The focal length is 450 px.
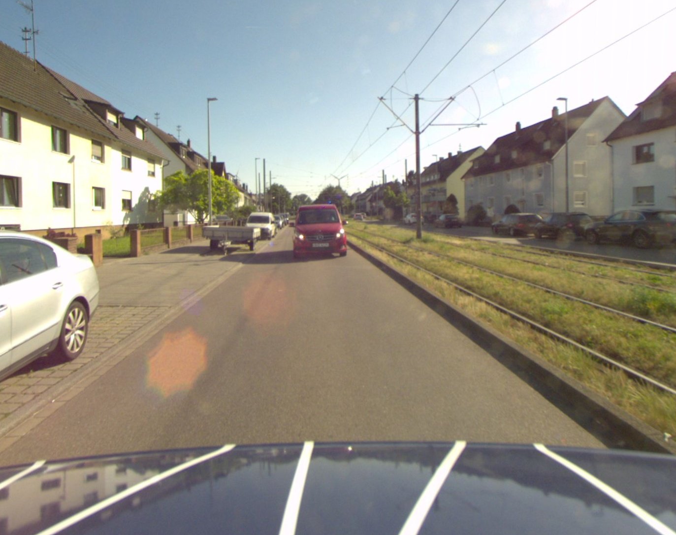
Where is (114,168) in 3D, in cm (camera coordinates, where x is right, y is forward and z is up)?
(-1413, 2675, 623)

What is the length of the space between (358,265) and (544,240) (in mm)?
14802

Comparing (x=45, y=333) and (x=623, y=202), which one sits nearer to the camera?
(x=45, y=333)

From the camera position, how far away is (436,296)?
8.46 m

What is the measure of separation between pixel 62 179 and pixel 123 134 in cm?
925

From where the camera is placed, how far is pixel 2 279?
4.08 meters

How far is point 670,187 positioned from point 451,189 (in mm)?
43217

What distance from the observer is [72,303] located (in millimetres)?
4805

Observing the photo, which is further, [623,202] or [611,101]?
[611,101]

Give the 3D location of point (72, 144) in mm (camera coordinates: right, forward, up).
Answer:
(-13659, 21467, 6260)

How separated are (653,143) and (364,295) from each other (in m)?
31.0

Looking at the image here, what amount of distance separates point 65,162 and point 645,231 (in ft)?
85.3

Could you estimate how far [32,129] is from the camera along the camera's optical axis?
18.2 m

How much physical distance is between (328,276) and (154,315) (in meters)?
4.97

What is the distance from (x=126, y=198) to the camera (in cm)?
2889

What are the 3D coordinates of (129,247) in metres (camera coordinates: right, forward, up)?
(-9.13, 18.92, 0.88)

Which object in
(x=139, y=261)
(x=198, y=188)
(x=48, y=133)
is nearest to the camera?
(x=139, y=261)

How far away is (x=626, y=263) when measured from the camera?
506 inches

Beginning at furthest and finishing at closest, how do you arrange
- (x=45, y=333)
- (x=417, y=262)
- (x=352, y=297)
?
(x=417, y=262) → (x=352, y=297) → (x=45, y=333)

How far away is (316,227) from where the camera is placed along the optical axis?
626 inches

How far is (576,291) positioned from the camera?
350 inches

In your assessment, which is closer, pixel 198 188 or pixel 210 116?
pixel 210 116

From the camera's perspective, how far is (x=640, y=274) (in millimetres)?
11051
